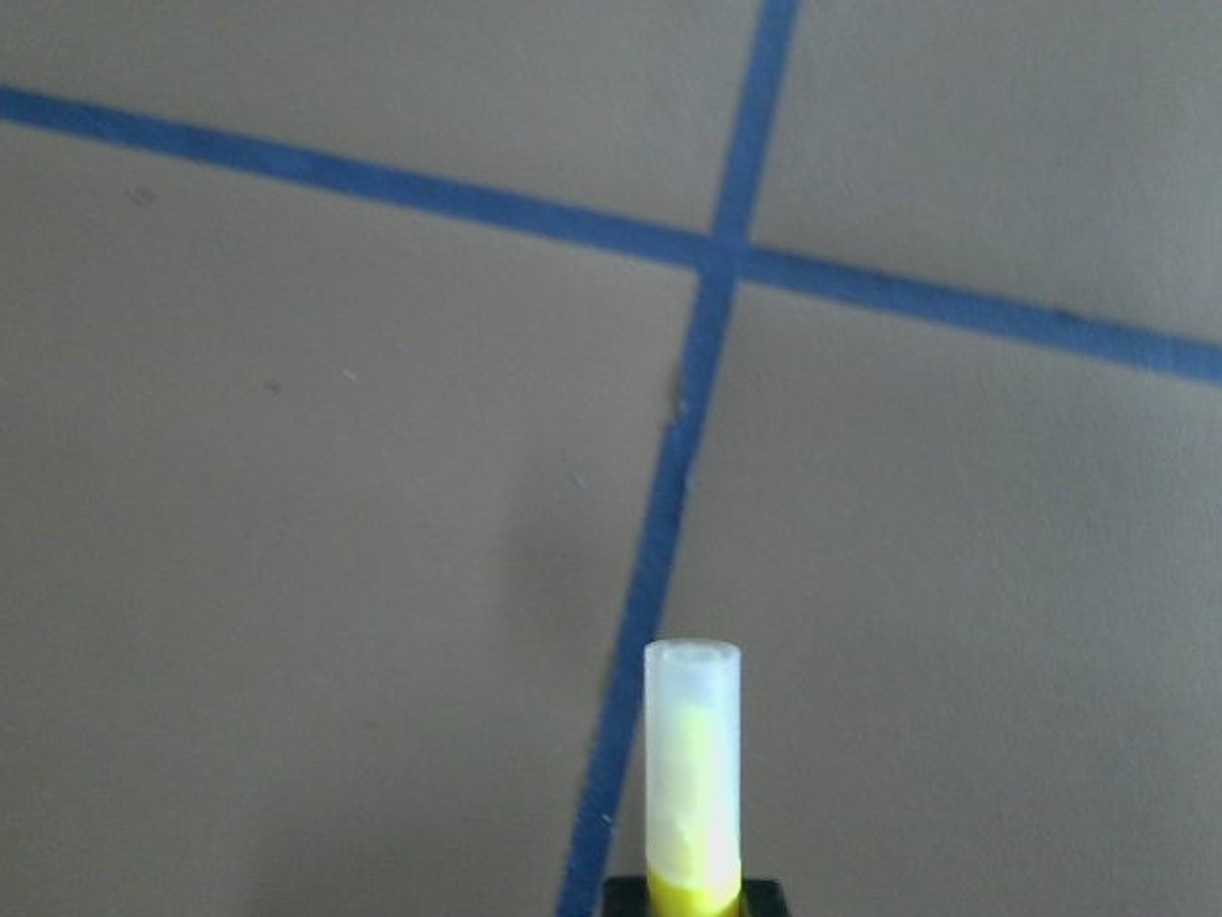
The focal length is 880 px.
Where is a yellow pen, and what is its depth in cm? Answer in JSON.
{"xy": [694, 868], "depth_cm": 13.4}
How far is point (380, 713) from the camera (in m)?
0.23
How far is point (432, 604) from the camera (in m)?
0.23
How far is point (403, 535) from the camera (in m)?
0.23
